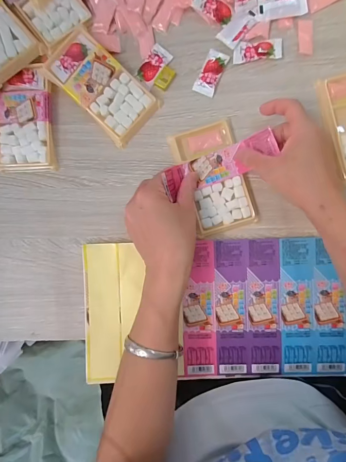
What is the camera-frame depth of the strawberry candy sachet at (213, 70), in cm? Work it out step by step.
Edges: (220, 52), (201, 94)
Physical size across the line of sight ≈ 5.8 cm
Size in the image = √((220 − 201)² + (94 − 52)²) = 46 px
Focal length ≈ 300 px
Distance from the camera = focal length × physical size / size in the image = 300 × 5.8 / 46 = 37.8 cm
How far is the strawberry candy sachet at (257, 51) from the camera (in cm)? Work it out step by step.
Edges: (233, 53), (282, 49)
Physical size across the line of sight ≈ 6.1 cm
Size in the image = √((282 − 233)² + (53 − 49)²) = 49 px
Distance from the camera = focal length × physical size / size in the image = 300 × 6.1 / 49 = 37.3 cm
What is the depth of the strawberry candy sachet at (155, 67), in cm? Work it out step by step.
Edges: (165, 49), (141, 82)
Physical size across the line of sight ≈ 5.1 cm
Size in the image = √((165 − 141)² + (82 − 49)²) = 41 px
Distance from the camera = focal length × physical size / size in the image = 300 × 5.1 / 41 = 37.3 cm
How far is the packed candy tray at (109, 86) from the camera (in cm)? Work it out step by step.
Edges: (59, 46), (142, 127)
Physical size across the line of sight ≈ 14.2 cm
Size in the image = √((142 − 59)² + (127 − 46)²) = 116 px
Distance from the camera = focal length × physical size / size in the image = 300 × 14.2 / 116 = 36.7 cm
